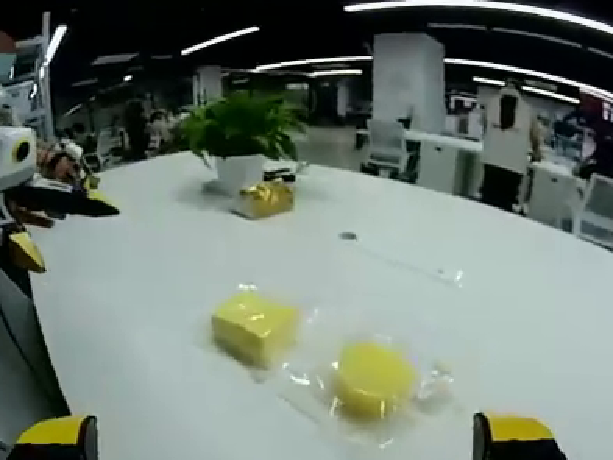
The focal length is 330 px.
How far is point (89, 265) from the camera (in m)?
0.611
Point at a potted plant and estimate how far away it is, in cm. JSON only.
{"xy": [244, 128], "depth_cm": 84.6}
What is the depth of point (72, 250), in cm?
69.3
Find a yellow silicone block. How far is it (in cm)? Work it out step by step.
Pixel: (255, 328)
Edge pixels: (214, 312), (290, 343)
Span in the image = √((290 - 214)² + (343 - 312)²) = 82 px
Actual span ≈ 10.0 cm
Distance from the camera = focal length × actual span / span in the image = 330 × 10.0 / 82 = 40.2 cm
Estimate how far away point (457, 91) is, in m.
4.494
